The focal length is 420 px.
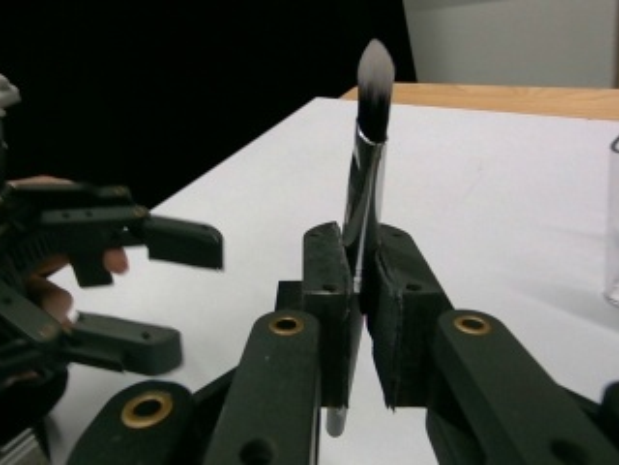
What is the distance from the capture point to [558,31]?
130.7cm

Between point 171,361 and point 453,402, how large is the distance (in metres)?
0.123

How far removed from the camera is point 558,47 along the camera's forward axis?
1336 mm

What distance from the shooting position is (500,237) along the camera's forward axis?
303 mm

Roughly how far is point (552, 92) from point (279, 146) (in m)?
0.337

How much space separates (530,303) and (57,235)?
0.264 m

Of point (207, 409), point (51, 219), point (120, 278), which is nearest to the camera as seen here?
point (207, 409)

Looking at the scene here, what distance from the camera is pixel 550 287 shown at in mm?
256

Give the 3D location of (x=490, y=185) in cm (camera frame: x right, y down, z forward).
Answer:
(15.4, -4.0, 35.3)

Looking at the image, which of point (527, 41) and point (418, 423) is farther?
point (527, 41)

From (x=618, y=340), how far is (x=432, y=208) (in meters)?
0.170

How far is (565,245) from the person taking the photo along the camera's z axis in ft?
0.907

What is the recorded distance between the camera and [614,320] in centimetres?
22.6

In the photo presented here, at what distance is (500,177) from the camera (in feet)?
1.167

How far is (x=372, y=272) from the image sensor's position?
9.3 cm

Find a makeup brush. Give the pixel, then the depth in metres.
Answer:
(370, 146), 0.082 metres

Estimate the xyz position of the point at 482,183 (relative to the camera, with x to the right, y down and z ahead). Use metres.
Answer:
(0.149, -0.042, 0.358)

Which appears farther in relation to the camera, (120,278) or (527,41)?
(527,41)
